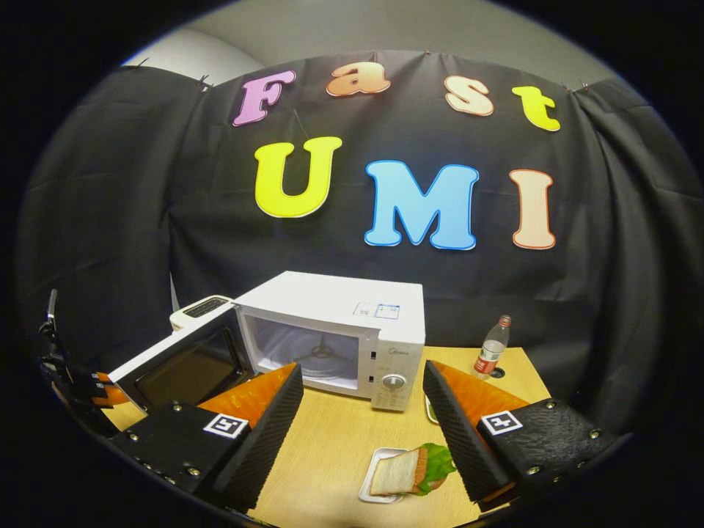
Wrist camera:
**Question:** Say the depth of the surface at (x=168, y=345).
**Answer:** 27.9cm.

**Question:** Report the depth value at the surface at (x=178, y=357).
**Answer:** 29.2cm.

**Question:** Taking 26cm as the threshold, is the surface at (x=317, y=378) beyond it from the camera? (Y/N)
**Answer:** Y.

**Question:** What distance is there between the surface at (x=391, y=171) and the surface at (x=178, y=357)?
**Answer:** 73.7cm.

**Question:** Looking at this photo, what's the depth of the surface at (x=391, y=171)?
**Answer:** 64.0cm.

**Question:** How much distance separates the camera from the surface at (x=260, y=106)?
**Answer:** 65.5cm.

